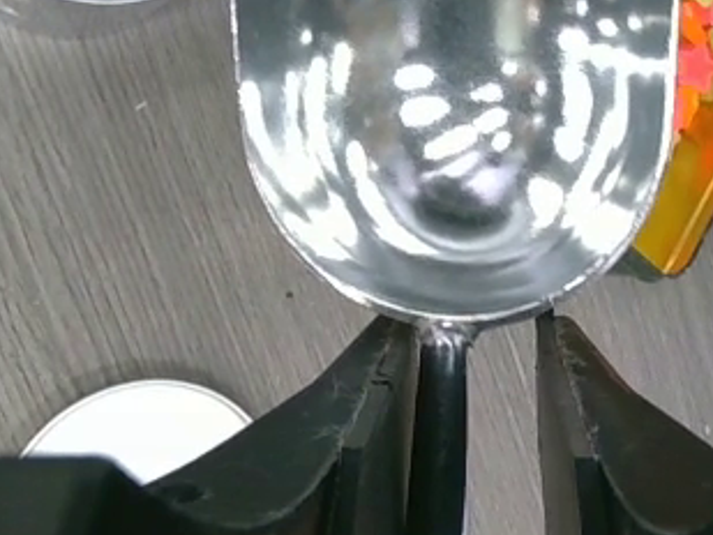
Of the surface at <421, 151> and the surface at <635, 270>, which one is farther from the camera? Use a full sentence. Seen from the camera, of the surface at <635, 270> and the surface at <421, 151> the further one is the surface at <635, 270>.
Not the pixel distance, the real one: how far is the surface at <702, 146> from the surface at <421, 151>? Round it. Use a full sentence. From the surface at <702, 146> to the surface at <421, 151> it is 29 centimetres.
If I'm looking through this camera, how far away is the surface at <702, 146>? Round it. Use a full sentence. Measured from the camera, the surface at <702, 146> is 37 centimetres away.
Checking: how far is the surface at <393, 178> from my camera right now? Round it. Use a full sentence. The surface at <393, 178> appears at a camera distance of 12 centimetres.
